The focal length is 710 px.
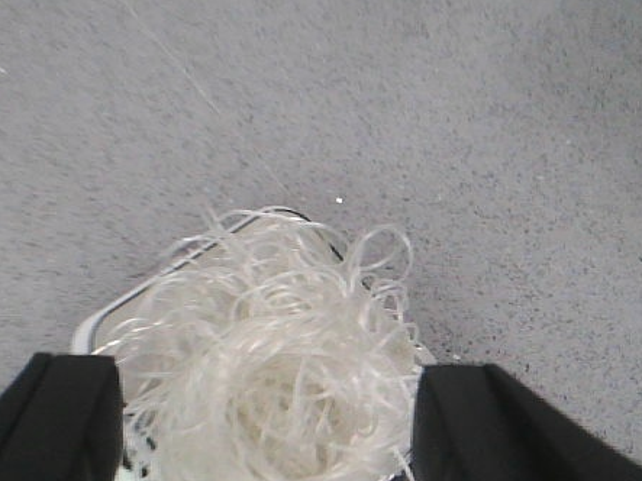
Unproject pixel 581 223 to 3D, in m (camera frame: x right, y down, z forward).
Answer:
(0.165, -0.011, 0.465)

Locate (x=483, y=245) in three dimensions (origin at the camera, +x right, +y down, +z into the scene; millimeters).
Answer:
(99, 3, 445)

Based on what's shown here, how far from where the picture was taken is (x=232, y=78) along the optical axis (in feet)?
1.55

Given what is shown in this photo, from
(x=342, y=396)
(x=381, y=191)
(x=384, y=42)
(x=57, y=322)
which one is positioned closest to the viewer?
(x=342, y=396)

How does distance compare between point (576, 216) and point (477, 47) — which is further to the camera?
point (477, 47)

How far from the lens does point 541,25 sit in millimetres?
545

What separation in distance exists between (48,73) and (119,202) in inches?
4.20

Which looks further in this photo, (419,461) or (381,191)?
(381,191)

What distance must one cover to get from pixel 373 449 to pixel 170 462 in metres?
0.08

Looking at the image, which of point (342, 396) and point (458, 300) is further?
point (458, 300)

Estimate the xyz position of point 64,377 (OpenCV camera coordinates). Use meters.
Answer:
(-0.037, 0.020, 0.102)

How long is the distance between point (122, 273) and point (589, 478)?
0.34m

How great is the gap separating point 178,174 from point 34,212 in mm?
87

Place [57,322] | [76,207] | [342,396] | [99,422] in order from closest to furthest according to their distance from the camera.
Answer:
[99,422], [342,396], [57,322], [76,207]

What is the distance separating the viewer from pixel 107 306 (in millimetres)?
369

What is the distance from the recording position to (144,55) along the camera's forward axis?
0.47m

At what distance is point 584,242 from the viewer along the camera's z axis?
1.507ft

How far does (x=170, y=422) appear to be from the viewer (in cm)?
28.5

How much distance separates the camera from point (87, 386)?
100 millimetres

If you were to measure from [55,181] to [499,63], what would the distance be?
0.32m

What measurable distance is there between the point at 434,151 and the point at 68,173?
0.760 feet

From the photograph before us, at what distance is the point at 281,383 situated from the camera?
0.30 meters

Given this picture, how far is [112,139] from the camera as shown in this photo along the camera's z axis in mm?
433
